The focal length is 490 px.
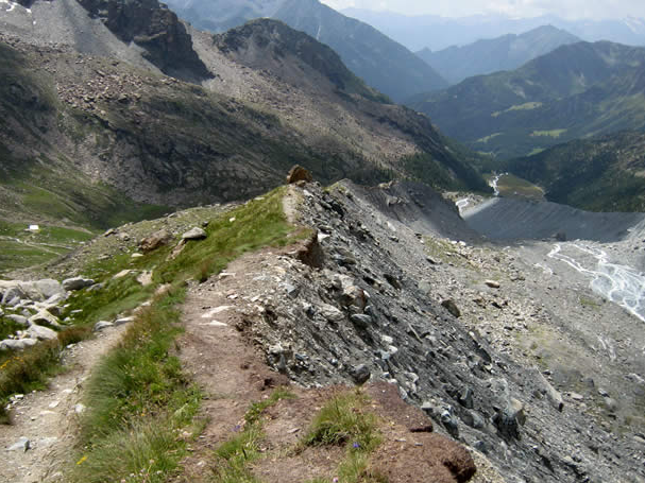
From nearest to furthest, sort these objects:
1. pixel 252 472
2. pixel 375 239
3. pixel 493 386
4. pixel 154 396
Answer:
pixel 252 472 → pixel 154 396 → pixel 493 386 → pixel 375 239

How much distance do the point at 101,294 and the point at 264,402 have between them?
21.7 m

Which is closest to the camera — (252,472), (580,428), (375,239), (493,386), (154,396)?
(252,472)

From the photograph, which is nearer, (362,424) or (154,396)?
(362,424)

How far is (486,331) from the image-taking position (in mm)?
46339

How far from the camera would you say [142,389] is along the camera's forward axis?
10.9 m

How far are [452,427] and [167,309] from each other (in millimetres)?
9637

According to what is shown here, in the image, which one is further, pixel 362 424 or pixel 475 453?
pixel 475 453

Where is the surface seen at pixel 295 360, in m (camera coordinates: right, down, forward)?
(-0.72, 3.22, 13.19)

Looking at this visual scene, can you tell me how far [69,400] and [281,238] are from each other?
1081cm

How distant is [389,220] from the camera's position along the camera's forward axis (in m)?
73.7

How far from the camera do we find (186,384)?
11204mm

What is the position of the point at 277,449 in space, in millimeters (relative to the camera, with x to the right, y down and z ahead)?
(-814, 3788, 8812)

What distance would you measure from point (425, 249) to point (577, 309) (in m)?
22.3

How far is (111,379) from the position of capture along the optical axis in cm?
1115

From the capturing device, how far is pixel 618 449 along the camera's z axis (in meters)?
34.2

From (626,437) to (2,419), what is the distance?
4116cm

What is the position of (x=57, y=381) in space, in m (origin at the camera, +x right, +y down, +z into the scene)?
(-7.33, 3.89, 13.28)

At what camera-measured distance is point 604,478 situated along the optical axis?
26.9 meters

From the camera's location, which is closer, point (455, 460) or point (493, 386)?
point (455, 460)

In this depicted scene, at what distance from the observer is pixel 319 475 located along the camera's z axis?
7856mm

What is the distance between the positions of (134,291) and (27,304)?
7490 mm

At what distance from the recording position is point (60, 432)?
35.1 feet
